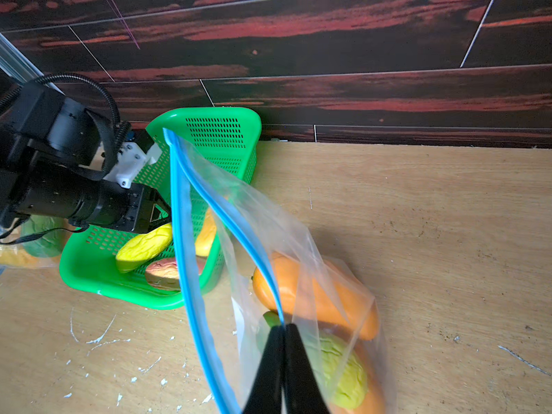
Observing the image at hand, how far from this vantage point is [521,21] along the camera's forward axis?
28.5cm

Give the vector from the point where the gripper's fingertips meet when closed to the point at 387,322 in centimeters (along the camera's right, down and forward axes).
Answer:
(15.7, 10.2, 23.1)

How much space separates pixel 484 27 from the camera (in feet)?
0.976

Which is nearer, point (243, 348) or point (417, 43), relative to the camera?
point (243, 348)

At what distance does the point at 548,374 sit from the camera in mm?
269

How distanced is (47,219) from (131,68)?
322 millimetres

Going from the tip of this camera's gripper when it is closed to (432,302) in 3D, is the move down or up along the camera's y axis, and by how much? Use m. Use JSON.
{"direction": "down", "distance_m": 0.077}

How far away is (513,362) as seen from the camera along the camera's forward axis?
0.919ft

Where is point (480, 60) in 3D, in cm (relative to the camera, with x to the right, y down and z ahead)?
(29.4, -19.7, 32.8)

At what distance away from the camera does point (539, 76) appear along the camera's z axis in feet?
1.067

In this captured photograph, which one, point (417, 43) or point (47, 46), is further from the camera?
point (47, 46)

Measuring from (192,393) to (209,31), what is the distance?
1.712 ft

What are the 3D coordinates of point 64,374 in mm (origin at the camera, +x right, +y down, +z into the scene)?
(-337, 248, 374)

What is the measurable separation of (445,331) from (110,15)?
70.6cm

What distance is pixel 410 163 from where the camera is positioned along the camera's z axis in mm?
451

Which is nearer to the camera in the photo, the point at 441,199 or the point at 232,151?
the point at 441,199

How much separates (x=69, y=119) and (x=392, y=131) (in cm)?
50.2

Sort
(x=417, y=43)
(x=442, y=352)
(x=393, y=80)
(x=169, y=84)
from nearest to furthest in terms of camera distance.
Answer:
(x=442, y=352) < (x=417, y=43) < (x=393, y=80) < (x=169, y=84)

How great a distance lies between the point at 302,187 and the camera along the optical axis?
0.470 metres

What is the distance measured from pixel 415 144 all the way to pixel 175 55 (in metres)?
0.501

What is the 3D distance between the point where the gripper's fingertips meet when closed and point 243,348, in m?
0.033

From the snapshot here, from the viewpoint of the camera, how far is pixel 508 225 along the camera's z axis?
360 mm

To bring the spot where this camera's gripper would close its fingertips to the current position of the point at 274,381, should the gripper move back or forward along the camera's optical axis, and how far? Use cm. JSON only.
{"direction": "back", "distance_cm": 2.9}

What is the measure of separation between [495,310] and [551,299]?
0.071 meters

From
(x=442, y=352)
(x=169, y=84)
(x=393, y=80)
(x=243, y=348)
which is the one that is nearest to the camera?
(x=243, y=348)

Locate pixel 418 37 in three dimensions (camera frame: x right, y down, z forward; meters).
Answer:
(0.201, -0.224, 0.324)

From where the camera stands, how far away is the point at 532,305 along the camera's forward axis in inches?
11.96
